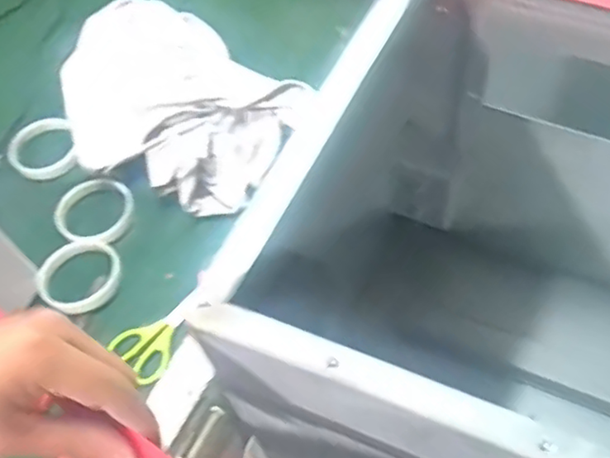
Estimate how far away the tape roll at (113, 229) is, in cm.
71.0
